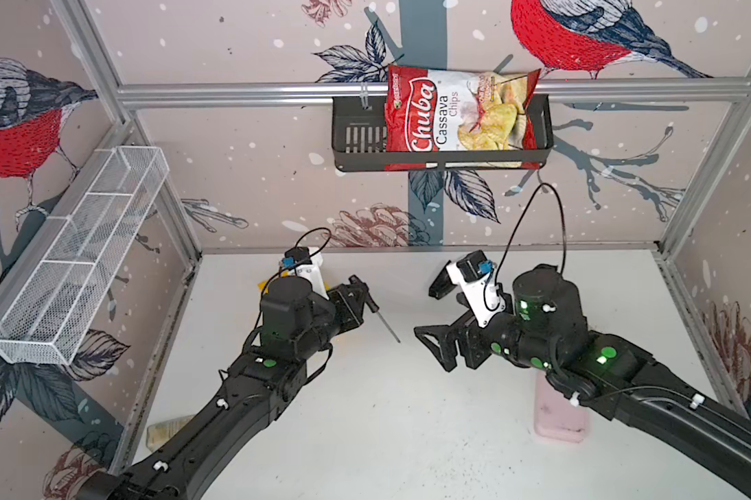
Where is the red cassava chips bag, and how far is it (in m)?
(465, 110), 0.885 m
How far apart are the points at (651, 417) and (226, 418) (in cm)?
43.9
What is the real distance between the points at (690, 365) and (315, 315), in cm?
78.8
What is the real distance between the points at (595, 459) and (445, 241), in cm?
61.0
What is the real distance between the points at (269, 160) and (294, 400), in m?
0.635
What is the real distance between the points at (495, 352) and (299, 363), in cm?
25.3
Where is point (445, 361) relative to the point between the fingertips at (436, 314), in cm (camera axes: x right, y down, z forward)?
0.6, 5.7, -8.5
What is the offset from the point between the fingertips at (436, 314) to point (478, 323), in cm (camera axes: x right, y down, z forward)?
4.7, 0.7, -9.6
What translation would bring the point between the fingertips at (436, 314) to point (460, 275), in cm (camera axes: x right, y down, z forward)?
2.4, -5.4, -9.8
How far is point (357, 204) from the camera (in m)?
1.180
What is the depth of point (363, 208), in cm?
119.4
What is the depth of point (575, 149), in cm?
107.9
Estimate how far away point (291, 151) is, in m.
1.070
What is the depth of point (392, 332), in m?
0.859
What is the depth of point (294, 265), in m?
0.730
